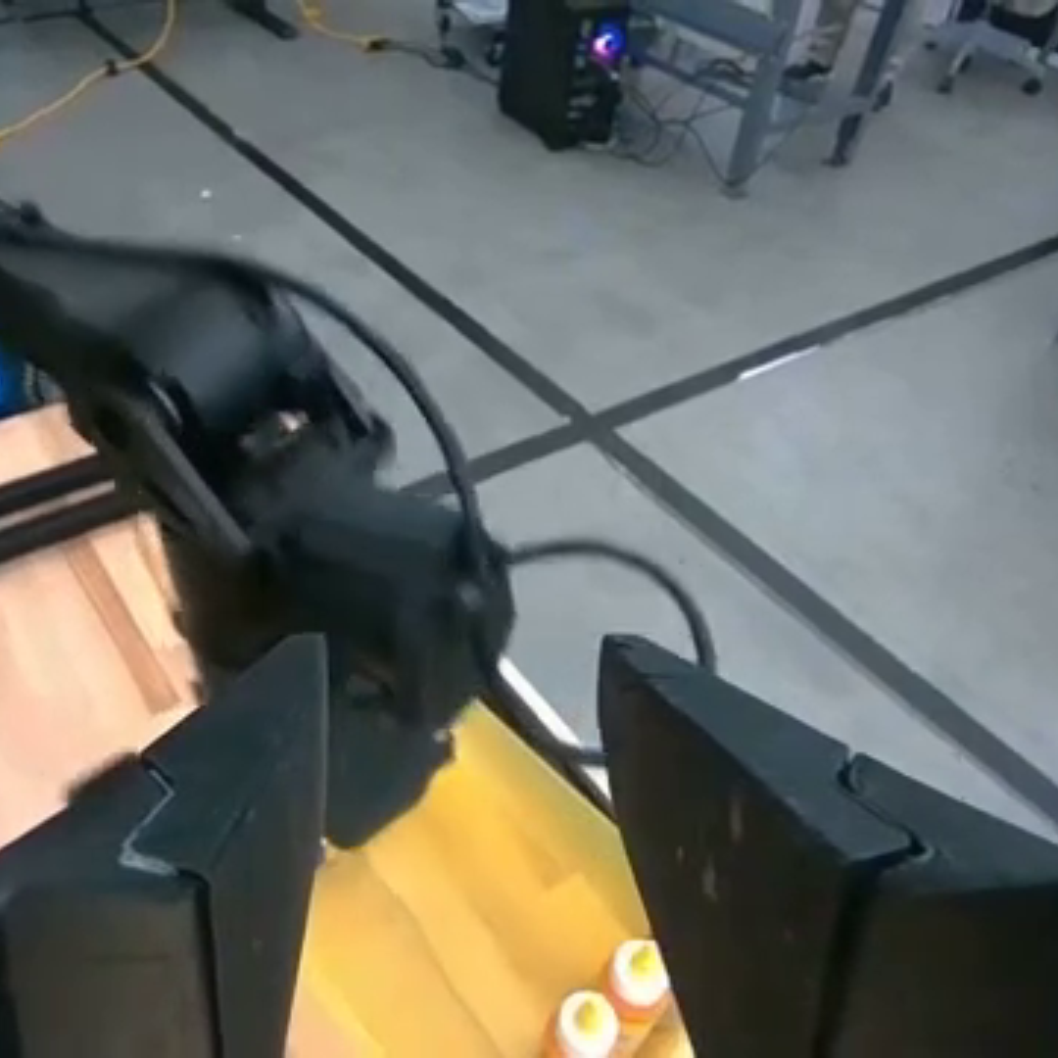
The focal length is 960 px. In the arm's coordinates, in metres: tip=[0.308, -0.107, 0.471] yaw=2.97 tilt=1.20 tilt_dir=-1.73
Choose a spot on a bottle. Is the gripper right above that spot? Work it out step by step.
Bottle: pixel (589, 1012)
Where the gripper would land: below the picture
Offset right in the picture ≈ 0.076 m
Offset up in the picture ≈ 0.112 m
Picture right, in the arm's axes = (cos(yaw), sin(yaw)) = (cos(2.97), sin(2.97)) = (-0.985, 0.171)
Picture up, in the arm's axes = (-sin(yaw), cos(yaw)) = (-0.171, -0.985)
Move = offset right · picture right + offset up · picture up = 0.076 · (-0.985, 0.171) + 0.112 · (-0.171, -0.985) = (-0.094, -0.097) m
Target = tip + move = (0.308, -0.107) + (-0.094, -0.097) = (0.214, -0.204) m
Length of the move = √((-0.094)² + (-0.097)²) = 0.135 m
Lined up (within 0.02 m)? 0.135 ≥ 0.02, so no
